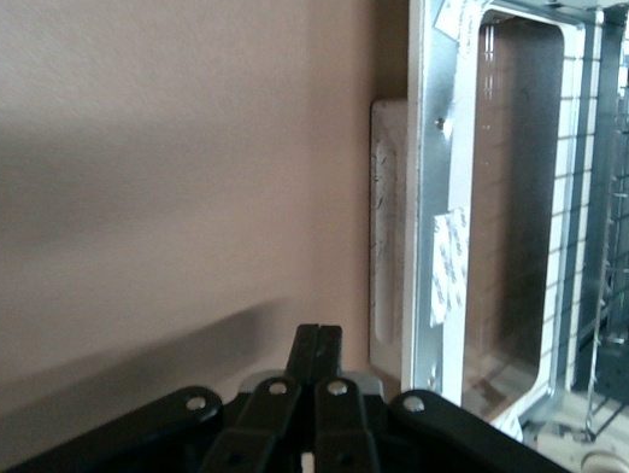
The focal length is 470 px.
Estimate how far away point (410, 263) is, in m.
0.20
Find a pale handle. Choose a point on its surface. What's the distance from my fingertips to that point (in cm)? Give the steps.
Where the fingertips would meet: at (325, 344), depth ~ 15.5 cm
Pale handle: at (386, 244), depth ~ 22.7 cm
Forward = object depth - fingertip depth = 22.7 - 15.5 = 7.2 cm
Right of the fingertips ~ 2.5 cm
Down from the fingertips ~ -2.4 cm
Total distance = sqrt(forward**2 + right**2 + down**2) = sqrt(7.2**2 + 2.5**2 + (-2.4)**2) = 8.0 cm
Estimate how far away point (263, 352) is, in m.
0.19
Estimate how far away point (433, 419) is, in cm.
9.5
